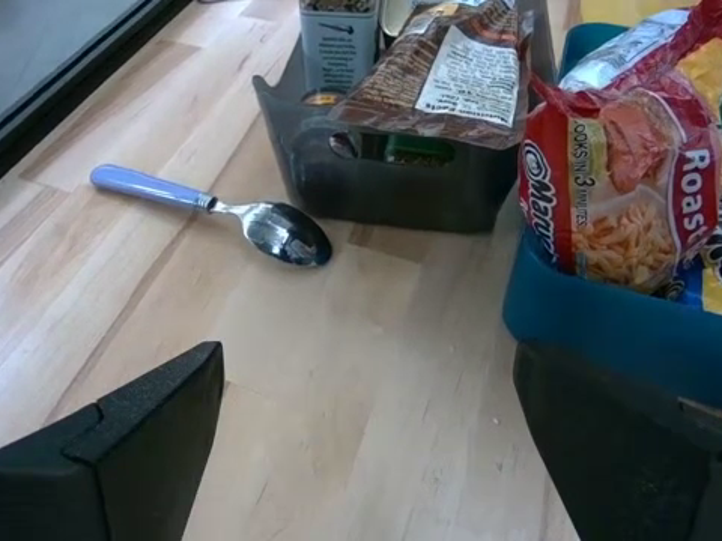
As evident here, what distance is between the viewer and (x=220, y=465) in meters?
0.200

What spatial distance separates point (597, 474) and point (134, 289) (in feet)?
0.762

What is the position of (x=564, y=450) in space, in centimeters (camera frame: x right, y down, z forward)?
(3.7, 3.3, 9.0)

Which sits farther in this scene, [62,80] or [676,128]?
[62,80]

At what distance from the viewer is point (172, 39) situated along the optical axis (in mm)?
392

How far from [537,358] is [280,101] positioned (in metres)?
0.165

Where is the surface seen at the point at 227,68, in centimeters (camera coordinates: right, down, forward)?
(-10.3, -15.6, 36.8)

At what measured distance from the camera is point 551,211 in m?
0.176

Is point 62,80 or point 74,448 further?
point 62,80

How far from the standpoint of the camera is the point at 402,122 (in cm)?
21.0

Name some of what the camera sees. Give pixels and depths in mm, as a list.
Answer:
- noodle packets (630, 166): 161 mm

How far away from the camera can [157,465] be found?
73 millimetres

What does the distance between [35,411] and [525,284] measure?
22.3 centimetres

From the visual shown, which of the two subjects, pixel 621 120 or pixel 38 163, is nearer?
pixel 621 120

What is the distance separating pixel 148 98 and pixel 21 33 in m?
2.269

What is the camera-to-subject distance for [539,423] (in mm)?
99

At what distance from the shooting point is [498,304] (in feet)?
0.818

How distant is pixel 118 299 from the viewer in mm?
246
